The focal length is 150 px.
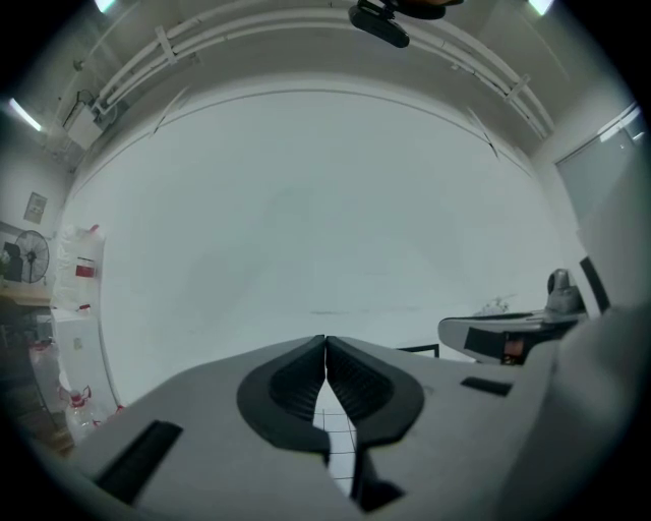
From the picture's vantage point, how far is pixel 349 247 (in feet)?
1.47

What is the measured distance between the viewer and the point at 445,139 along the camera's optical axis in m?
0.57

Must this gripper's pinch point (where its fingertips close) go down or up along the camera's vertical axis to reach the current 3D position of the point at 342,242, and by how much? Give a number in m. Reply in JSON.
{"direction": "up", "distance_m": 0.108}

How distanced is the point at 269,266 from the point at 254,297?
0.10 m

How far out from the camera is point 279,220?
0.45m

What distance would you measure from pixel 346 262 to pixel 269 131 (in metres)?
0.62

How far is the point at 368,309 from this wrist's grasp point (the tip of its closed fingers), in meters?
0.34

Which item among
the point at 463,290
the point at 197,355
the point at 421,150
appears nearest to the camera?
the point at 197,355

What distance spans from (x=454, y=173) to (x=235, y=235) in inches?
37.05

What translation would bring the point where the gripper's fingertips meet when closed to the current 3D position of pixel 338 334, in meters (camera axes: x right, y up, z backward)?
(0.028, -0.153, -0.296)

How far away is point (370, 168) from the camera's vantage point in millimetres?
496

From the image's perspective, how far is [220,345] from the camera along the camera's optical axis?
377 millimetres

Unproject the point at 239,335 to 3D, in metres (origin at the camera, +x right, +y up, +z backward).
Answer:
(-0.250, -0.217, -0.388)

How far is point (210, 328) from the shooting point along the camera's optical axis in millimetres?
384

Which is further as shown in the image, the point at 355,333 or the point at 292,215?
the point at 292,215

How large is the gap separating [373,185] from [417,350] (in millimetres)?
561

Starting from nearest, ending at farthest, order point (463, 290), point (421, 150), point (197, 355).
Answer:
point (197, 355)
point (463, 290)
point (421, 150)

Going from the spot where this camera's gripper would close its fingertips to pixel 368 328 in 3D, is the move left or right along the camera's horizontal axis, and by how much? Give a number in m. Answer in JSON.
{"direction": "right", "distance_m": 0.117}

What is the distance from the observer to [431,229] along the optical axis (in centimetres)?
47.3

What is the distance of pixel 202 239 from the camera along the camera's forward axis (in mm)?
427

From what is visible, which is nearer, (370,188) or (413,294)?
(413,294)

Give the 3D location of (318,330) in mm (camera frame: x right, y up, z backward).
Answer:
(-18, -193, -405)

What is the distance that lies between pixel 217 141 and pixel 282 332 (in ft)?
2.68

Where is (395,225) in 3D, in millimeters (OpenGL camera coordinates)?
(226, 116, -466)

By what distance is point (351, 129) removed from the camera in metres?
0.53

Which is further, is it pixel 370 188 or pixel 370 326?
pixel 370 188

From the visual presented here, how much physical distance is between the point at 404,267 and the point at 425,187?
33.9cm
